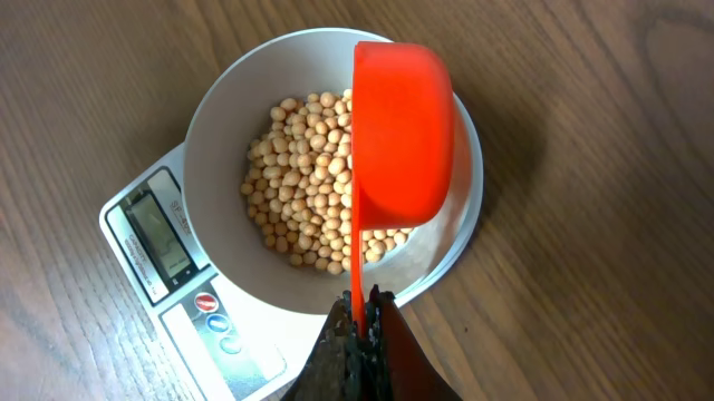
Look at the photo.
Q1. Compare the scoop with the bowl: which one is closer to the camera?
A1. The scoop

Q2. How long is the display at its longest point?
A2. Roughly 0.052 meters

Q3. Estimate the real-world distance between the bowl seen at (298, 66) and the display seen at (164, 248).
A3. Roughly 0.136 meters

